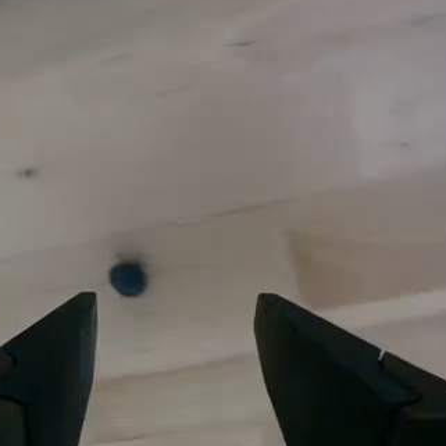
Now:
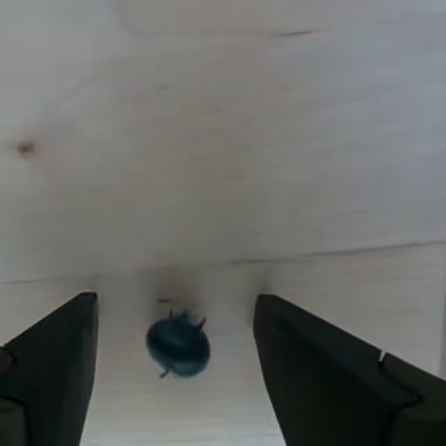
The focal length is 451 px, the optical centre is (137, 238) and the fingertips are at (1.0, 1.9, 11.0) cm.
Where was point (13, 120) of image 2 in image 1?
[20, 159]
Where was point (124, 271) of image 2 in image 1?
[93, 238]
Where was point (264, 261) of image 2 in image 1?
[175, 224]
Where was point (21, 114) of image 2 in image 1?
[25, 155]
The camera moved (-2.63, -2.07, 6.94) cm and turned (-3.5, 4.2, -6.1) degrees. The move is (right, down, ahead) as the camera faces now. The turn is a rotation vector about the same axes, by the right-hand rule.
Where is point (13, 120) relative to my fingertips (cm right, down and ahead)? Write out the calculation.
Match in image 1: (20, 159)
Lens distortion: small
With the camera's turn undone = (20, 159) rotated by (3.5, -4.2, 6.1) degrees = (-7, 114)
Disparity in x = -7 - 13 = -20 px
Pixels from centre = -7 - 137 = -144 px
Depth = (focal length * move right - pixels from centre * move ahead) / disparity = (451 * (-2.63) - (-144) * 6.94) / (-20) = (-1186.13 - (-999.36)) / (-20) = -186.77 / (-20) = 9.3 cm
Right of the camera = (x - centre x) * depth / focal length = (13 - 137) * 9.3 / 451 = -2.6 cm
Down from the camera = (y - centre y) * depth / focal length = (120 - 238) * 9.3 / 451 = -2.4 cm
Offset = (right, down, depth) - fingertips = (-2.6, -2.4, 9.3) - (1.0, 1.9, 11.0) = (-3.6, -4.3, -1.7) cm
Between the fingers? no
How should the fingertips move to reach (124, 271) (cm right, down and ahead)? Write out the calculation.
Match in image 1: (93, 238)
Lens distortion: small
With the camera's turn undone = (93, 238) rotated by (3.5, -4.2, 6.1) degrees = (61, 204)
Disparity in y = 204 - 271 = -67 px
Pixels from centre = 204 - 238 = -34 px
Depth = (focal length * move down - pixels from centre * move ahead) / disparity = (451 * (-2.07) - (-34) * 6.94) / (-67) = (-933.57 - (-235.96)) / (-67) = -697.61 / (-67) = 10.4 cm
Right of the camera = (x - centre x) * depth / focal length = (124 - 137) * 10.4 / 451 = -0.3 cm
Down from the camera = (y - centre y) * depth / focal length = (271 - 238) * 10.4 / 451 = 0.8 cm
Offset = (right, down, depth) - fingertips = (-0.3, 0.8, 10.4) - (1.0, 1.9, 11.0) = (-1.3, -1.1, -0.6) cm
Between the fingers? maybe
